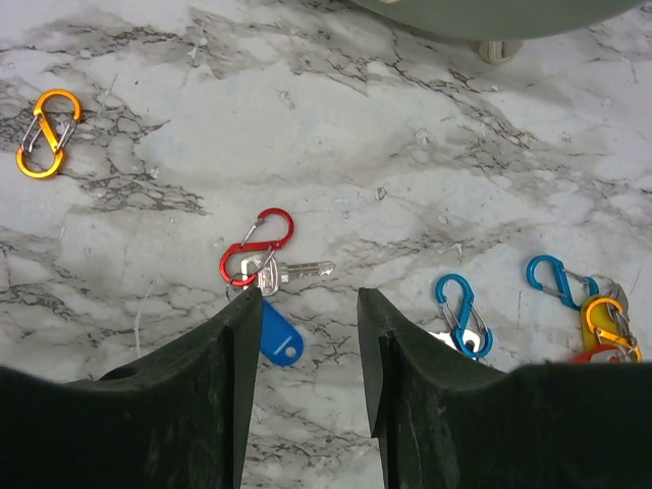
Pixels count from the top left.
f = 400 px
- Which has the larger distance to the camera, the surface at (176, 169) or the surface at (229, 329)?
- The surface at (176, 169).
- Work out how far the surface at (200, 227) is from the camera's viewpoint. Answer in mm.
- 228mm.
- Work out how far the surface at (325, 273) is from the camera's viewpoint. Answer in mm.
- 234mm.
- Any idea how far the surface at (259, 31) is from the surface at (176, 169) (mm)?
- 98mm.
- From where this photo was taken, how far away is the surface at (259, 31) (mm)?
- 241mm.
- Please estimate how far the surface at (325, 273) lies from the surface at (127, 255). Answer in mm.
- 111mm.
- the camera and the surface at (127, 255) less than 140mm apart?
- No.
